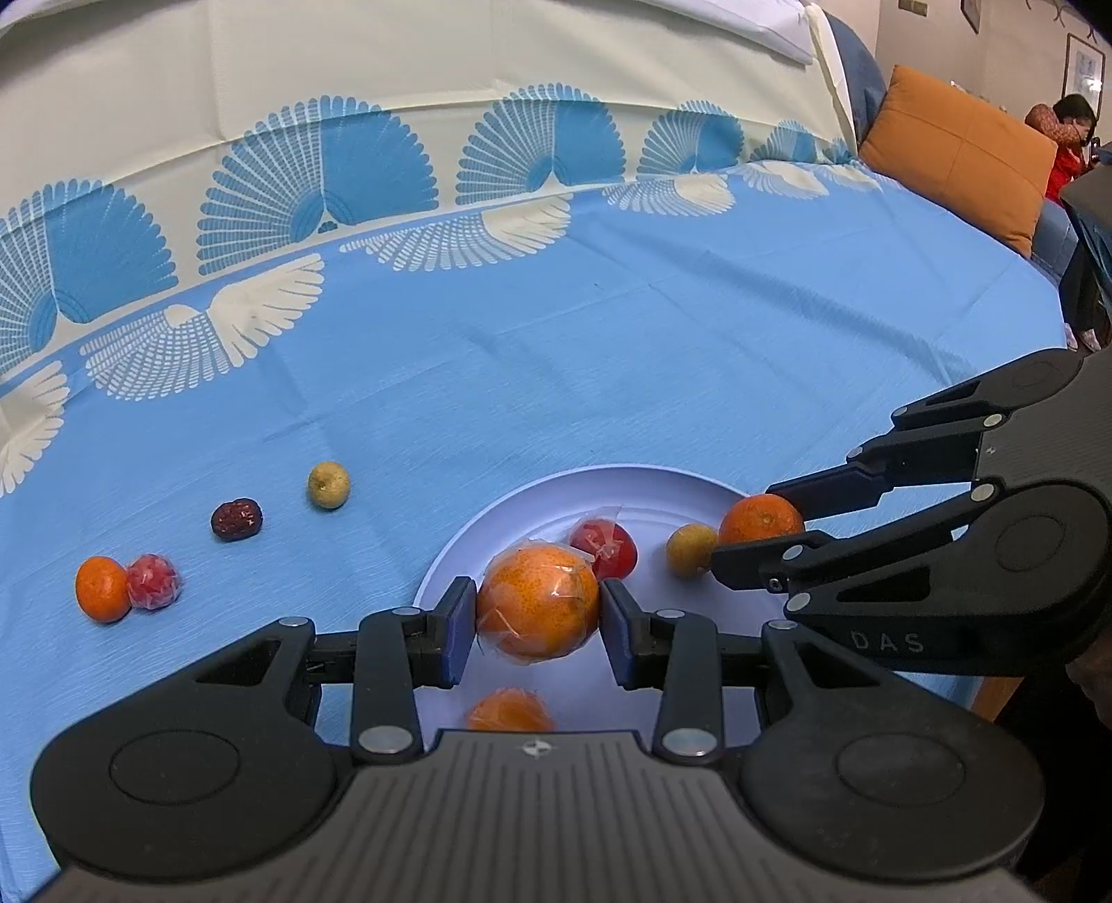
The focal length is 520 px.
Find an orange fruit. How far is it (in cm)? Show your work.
Location: (538, 597)
Endpoints: (537, 543), (537, 660)
Span in pixels = 660 - 543 = 117 px
Actual span ~ 3.4 cm
Depth = focal length * actual span / span in pixels = 520 * 3.4 / 117 = 15.1 cm
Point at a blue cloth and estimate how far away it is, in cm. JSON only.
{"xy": [750, 340], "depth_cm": 39.3}
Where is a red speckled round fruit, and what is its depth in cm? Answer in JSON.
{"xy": [152, 578], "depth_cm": 21.3}
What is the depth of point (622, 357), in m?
0.373
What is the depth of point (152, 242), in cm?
36.0
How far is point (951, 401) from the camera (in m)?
0.146
